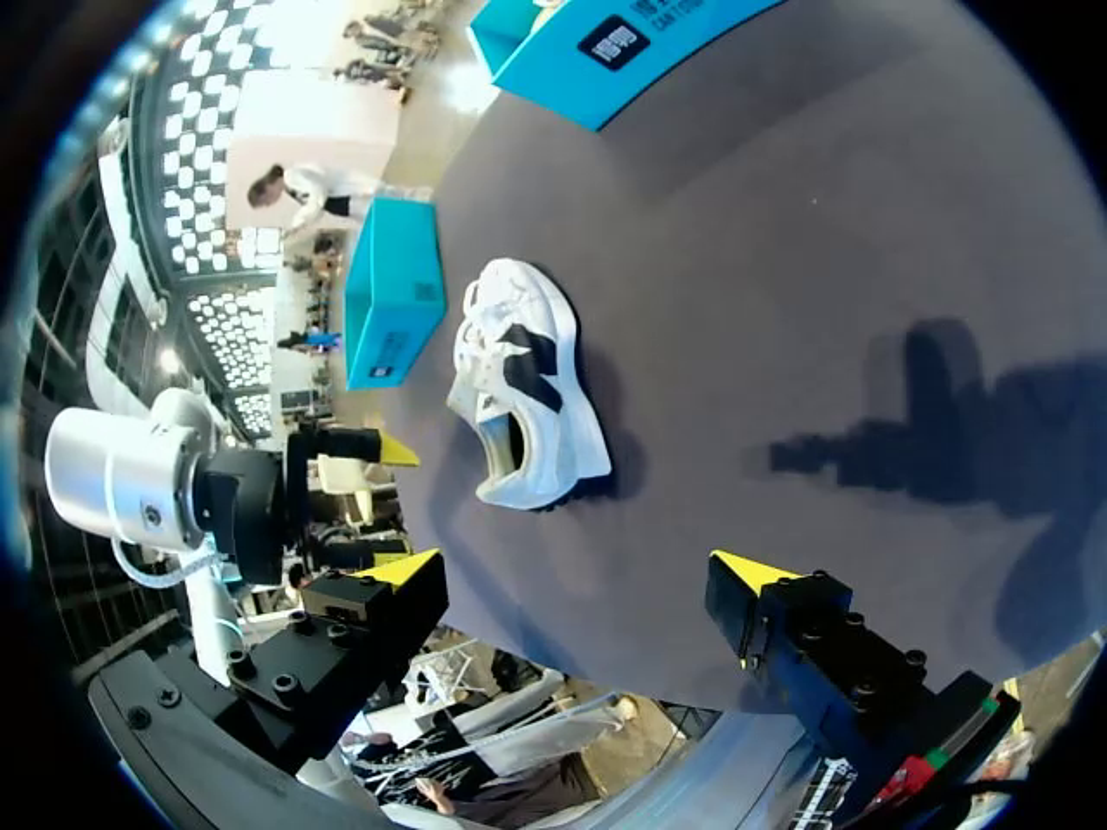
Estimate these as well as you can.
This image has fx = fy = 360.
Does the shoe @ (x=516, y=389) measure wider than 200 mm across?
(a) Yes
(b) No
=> b
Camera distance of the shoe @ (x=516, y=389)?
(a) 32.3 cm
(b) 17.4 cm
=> a
